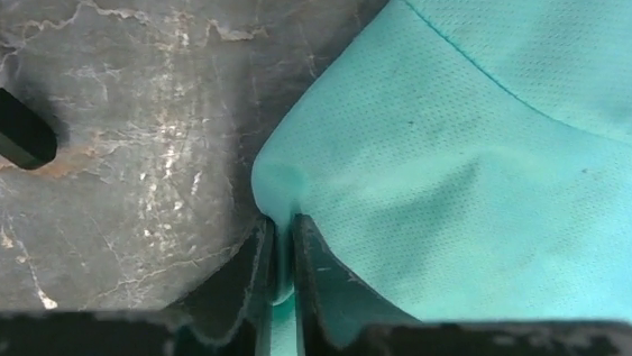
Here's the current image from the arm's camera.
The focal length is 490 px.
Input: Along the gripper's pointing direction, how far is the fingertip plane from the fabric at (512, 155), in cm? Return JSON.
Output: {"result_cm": 1.1}
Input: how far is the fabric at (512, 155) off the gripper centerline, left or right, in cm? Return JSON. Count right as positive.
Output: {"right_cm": 6.7}
